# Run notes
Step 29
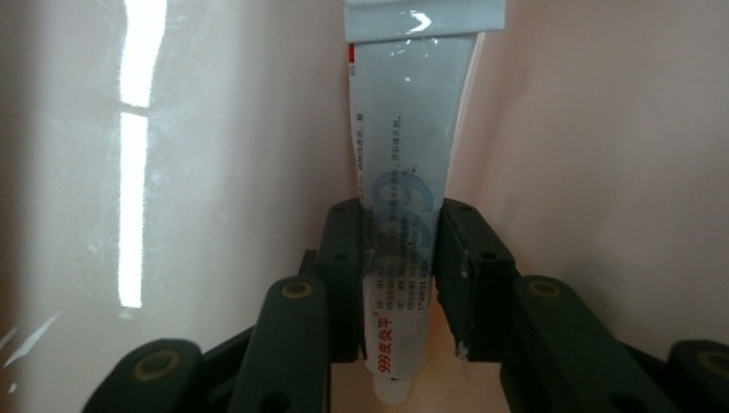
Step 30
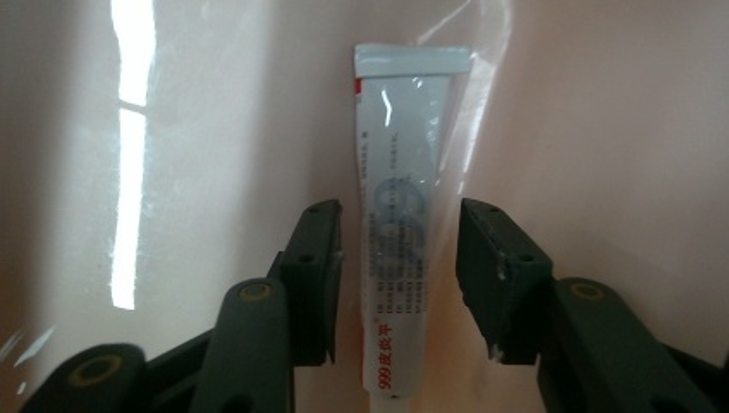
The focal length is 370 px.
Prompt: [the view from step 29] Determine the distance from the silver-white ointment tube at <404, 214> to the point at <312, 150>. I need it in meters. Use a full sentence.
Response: Taking depth into account, the silver-white ointment tube at <404, 214> and the point at <312, 150> are 0.04 m apart.

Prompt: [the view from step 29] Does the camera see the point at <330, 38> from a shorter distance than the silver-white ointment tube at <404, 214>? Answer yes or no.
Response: No

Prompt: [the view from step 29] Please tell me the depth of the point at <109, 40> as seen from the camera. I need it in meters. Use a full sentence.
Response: In camera coordinates, the point at <109, 40> has a depth of 0.10 m.

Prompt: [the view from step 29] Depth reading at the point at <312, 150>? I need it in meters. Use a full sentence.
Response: The point at <312, 150> appears at a camera distance of 0.12 m.

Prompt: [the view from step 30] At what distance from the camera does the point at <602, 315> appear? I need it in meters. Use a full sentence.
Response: From where the picture was taken, the point at <602, 315> is about 0.06 m away.

